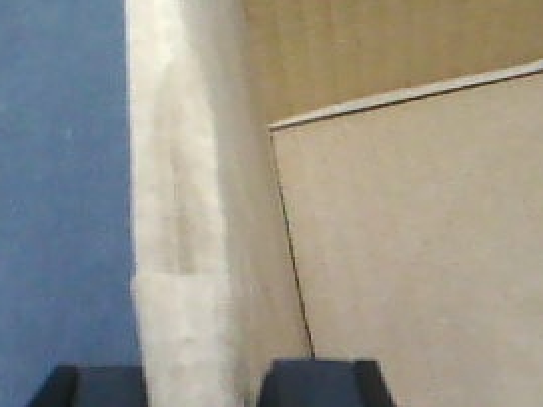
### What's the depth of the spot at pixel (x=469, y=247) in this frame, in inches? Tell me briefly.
Roughly 12.5 in.

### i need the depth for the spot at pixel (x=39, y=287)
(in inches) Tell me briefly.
That's 21.5 in.

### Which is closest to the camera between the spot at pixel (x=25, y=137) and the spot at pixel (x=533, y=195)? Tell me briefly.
It looks like the spot at pixel (x=533, y=195) is nearer.

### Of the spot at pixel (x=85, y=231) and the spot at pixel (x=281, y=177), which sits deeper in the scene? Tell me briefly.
It would be the spot at pixel (x=85, y=231).

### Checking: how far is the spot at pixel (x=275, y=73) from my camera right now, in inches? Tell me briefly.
Roughly 12.5 in from the viewpoint.

